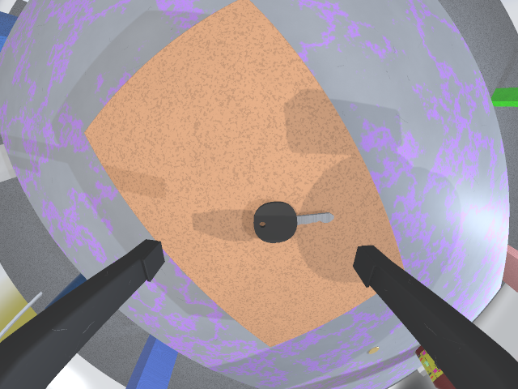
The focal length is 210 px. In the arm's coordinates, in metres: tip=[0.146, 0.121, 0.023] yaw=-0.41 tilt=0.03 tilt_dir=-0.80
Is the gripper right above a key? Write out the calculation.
Key: at (282, 221)
Spot straight below the gripper: (258, 224)
Offset right in the image: about 0.014 m
Offset up in the image: about 0.002 m
Image right, in the arm's axes = (cos(yaw), sin(yaw)) = (cos(-0.41), sin(-0.41)) = (0.917, -0.399)
Image up, in the arm's axes = (-sin(yaw), cos(yaw)) = (0.399, 0.917)
Move = offset right * image right + offset up * image up = 0.014 * (0.917, -0.399) + 0.002 * (0.399, 0.917) = (0.014, -0.004) m
New position = tip + move = (0.146, 0.121) + (0.014, -0.004) = (0.160, 0.117) m
Distance to move = sqrt(0.014^2 + (-0.004)^2) = 0.015 m
Lined up (within 0.02 m)? 0.015 < 0.02, so yes
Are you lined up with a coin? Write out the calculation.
Coin: at (373, 350)
Spot straight below the gripper: (258, 224)
Offset right in the image: about 0.196 m
Offset up in the image: about -0.257 m
Image right, in the arm's axes = (cos(yaw), sin(yaw)) = (cos(-0.41), sin(-0.41)) = (0.917, -0.399)
Image up, in the arm's axes = (-sin(yaw), cos(yaw)) = (0.399, 0.917)
Move = offset right * image right + offset up * image up = 0.196 * (0.917, -0.399) + (-0.257) * (0.399, 0.917) = (0.077, -0.314) m
New position = tip + move = (0.146, 0.121) + (0.077, -0.314) = (0.223, -0.193) m
Distance to move = sqrt(0.077^2 + (-0.314)^2) = 0.323 m
Lined up (within 0.02 m)? 0.323 >= 0.02, so no
